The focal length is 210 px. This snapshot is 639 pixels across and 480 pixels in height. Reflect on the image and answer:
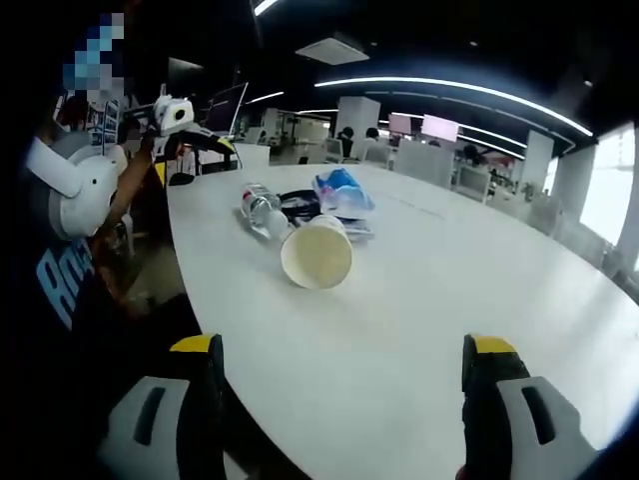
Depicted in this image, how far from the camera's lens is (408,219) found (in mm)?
484

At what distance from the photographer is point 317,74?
3.731 m

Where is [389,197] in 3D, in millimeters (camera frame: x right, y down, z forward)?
(162, -151, 642)

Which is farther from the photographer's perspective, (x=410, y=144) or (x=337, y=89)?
(x=337, y=89)

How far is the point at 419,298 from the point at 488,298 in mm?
123

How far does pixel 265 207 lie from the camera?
300 mm

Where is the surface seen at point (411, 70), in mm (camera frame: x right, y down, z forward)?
(1412, -3365, 2845)

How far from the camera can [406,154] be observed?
1593 millimetres

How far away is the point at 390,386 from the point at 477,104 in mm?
5357

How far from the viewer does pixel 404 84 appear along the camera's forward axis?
3646 mm

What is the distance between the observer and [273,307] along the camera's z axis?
7.90 inches

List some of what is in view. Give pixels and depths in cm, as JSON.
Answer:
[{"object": "bottle", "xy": [260, 209], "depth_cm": 29.9}]

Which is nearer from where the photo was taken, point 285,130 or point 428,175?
point 428,175

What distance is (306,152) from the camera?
4.852m

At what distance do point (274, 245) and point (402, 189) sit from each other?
0.635 m

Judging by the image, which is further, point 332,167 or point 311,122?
point 311,122

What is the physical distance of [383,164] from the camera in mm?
2880

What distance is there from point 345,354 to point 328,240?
0.354 feet
